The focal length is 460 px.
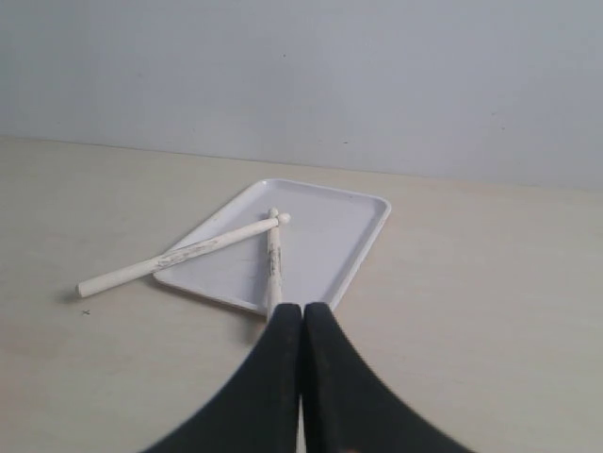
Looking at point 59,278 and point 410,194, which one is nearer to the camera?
point 59,278

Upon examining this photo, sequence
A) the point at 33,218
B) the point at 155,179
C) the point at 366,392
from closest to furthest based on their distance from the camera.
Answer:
the point at 366,392
the point at 33,218
the point at 155,179

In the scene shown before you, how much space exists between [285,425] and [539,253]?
49.9 centimetres

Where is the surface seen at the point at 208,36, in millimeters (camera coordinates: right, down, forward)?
(-127, -240, 648)

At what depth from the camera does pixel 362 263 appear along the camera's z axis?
0.484 meters

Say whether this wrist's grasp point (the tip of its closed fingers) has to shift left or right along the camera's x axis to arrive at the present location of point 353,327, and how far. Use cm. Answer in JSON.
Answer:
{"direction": "right", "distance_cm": 4.7}

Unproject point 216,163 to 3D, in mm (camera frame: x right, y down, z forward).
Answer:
(-130, -71, 719)

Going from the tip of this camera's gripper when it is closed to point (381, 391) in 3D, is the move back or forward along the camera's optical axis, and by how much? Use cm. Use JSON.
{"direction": "back", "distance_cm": 4.2}

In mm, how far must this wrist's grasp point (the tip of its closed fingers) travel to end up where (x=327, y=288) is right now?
327

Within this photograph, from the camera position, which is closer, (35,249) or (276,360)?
(276,360)

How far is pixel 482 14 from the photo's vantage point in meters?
0.547

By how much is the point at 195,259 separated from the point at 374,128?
31.5 centimetres

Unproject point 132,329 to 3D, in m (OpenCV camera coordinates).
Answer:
(-0.144, 0.104, 0.403)

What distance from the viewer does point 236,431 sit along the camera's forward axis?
0.211 feet

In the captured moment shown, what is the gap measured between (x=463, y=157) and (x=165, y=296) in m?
0.434

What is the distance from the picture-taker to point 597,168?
604mm

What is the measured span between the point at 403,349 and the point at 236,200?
0.977ft

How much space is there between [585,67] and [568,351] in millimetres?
348

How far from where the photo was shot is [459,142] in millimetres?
633

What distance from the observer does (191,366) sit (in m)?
0.365

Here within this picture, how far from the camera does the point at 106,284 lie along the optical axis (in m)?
0.443

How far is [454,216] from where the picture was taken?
22.29 inches

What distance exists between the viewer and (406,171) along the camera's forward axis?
0.675m

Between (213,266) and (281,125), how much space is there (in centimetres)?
28.4

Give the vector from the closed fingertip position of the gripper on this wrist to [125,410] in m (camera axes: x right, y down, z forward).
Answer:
(-0.123, 0.111, 0.213)

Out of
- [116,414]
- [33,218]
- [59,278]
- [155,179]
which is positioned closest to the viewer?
[116,414]
